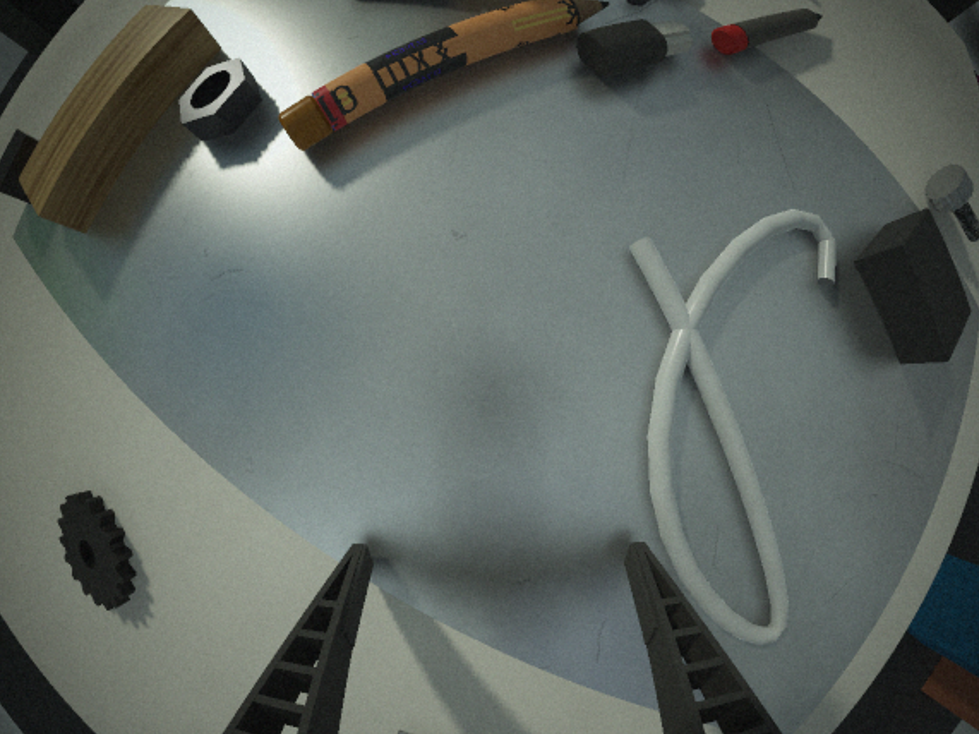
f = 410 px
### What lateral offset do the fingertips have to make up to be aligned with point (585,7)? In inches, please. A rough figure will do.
right: 1

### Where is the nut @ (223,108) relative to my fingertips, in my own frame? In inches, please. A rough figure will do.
left: 3; up: 5; forward: 2

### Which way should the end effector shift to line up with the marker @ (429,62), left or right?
left

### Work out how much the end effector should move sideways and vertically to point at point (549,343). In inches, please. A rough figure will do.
right: 1; up: 2

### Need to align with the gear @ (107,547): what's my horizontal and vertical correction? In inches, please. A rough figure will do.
left: 6; down: 0

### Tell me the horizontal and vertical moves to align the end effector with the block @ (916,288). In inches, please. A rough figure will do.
right: 5; up: 3

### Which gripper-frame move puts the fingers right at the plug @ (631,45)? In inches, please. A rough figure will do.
right: 2; up: 5; forward: 2

